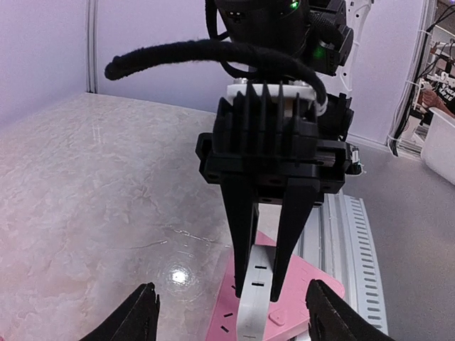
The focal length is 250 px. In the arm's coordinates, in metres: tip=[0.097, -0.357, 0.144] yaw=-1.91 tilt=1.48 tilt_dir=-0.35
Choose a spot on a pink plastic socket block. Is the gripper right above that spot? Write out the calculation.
Pink plastic socket block: pixel (288, 320)
Where the gripper would land: below the image
Gap right in the image ≈ 0.060 m
Gap up in the image ≈ 0.033 m
Image right, in the arm's axes = (cos(yaw), sin(yaw)) = (cos(-1.91), sin(-1.91)) = (-0.333, -0.943)
Image up, in the arm's axes = (-sin(yaw), cos(yaw)) = (0.943, -0.333)
Move = gap right × image right + gap up × image up = 0.060 × (-0.333, -0.943) + 0.033 × (0.943, -0.333) = (0.011, -0.068) m
New position = tip + move = (0.097, -0.357) + (0.011, -0.068) = (0.108, -0.425) m
Length of the move = √(0.011² + (-0.068)²) = 0.069 m
Lined up (within 0.02 m)? 0.069 ≥ 0.02, so no
